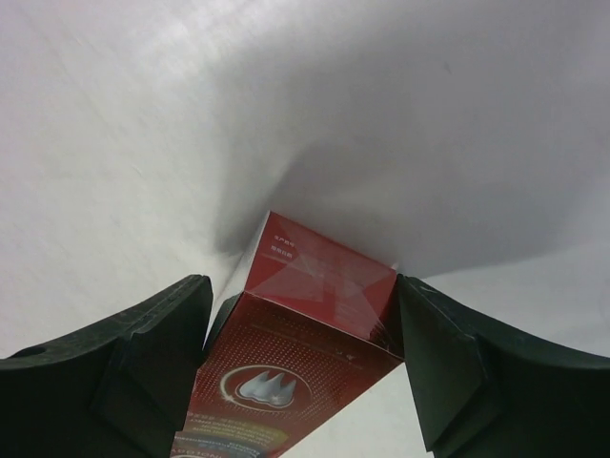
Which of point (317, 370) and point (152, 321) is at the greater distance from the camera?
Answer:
point (317, 370)
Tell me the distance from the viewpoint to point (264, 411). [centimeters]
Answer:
15.2 cm
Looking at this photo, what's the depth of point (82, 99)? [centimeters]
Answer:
12.6 cm
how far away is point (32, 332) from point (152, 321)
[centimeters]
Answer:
17.1 cm
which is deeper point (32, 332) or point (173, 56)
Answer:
point (32, 332)
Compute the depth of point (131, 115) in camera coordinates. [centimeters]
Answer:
12.8 cm
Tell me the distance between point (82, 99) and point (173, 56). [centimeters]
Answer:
3.8 cm
